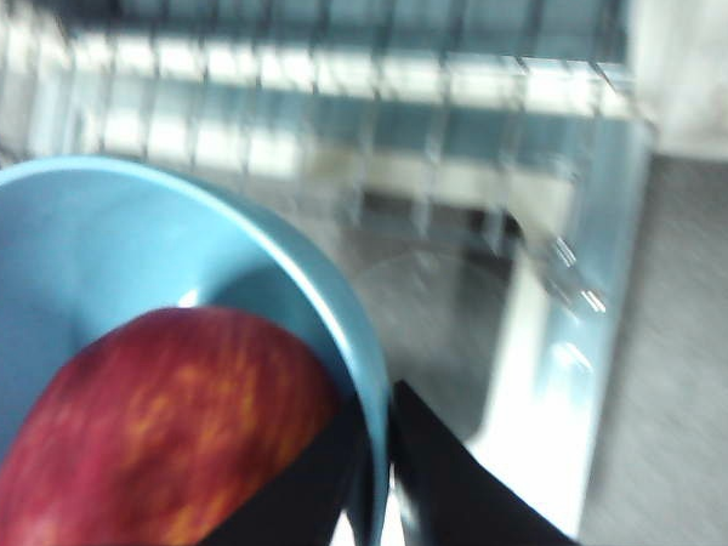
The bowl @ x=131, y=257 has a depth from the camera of 14.2 centimeters.
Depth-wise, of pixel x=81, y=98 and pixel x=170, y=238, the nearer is pixel x=170, y=238.
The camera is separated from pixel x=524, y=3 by 20.8 centimeters.
